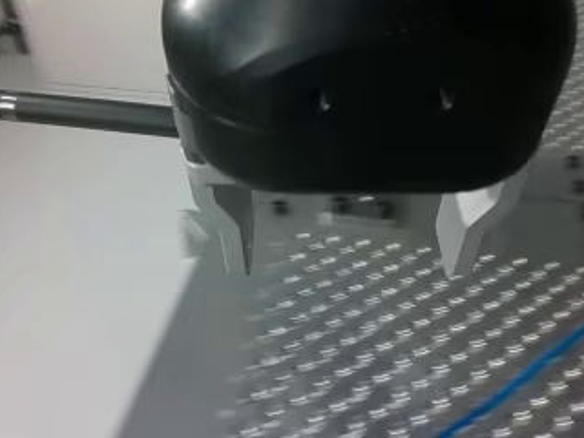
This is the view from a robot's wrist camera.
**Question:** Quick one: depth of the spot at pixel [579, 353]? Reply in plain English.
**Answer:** Approximately 299 mm.

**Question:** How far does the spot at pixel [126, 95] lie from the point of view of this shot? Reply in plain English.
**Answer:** Looks like 1901 mm.

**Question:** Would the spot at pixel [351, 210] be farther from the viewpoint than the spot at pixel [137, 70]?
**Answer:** no

